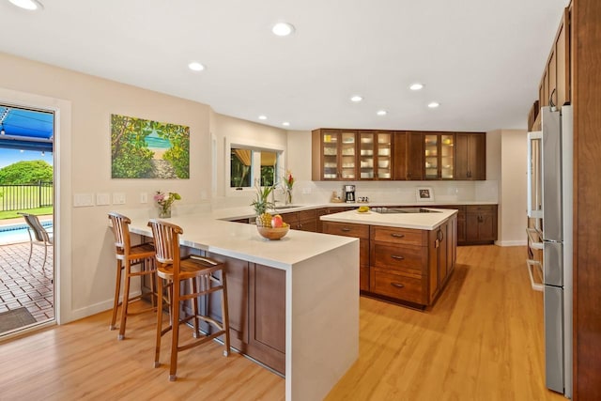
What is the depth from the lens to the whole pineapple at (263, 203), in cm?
210.6
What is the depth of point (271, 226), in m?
2.03
